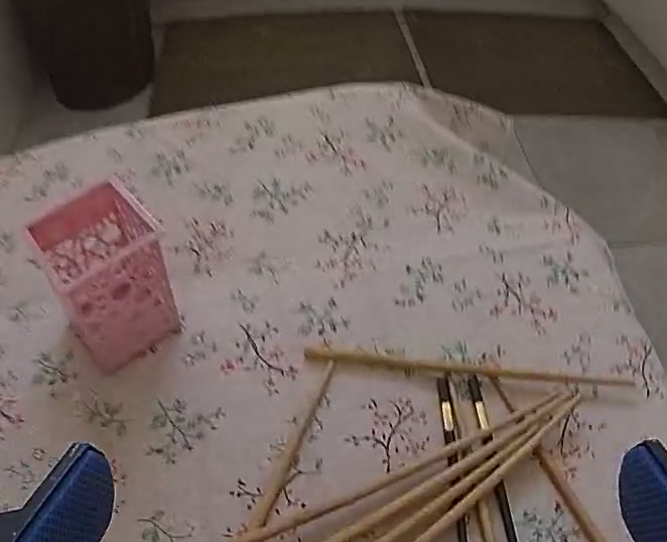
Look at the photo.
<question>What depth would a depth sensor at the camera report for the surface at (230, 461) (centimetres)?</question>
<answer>38.5 centimetres</answer>
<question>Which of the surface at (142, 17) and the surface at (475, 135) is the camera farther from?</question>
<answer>the surface at (142, 17)</answer>
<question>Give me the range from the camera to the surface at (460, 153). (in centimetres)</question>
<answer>56.4 centimetres</answer>
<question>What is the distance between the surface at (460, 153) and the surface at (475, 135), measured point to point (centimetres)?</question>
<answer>12.8 centimetres</answer>
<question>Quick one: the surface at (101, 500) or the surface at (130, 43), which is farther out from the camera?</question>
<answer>the surface at (130, 43)</answer>
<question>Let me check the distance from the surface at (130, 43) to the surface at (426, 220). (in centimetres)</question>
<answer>73.8 centimetres</answer>
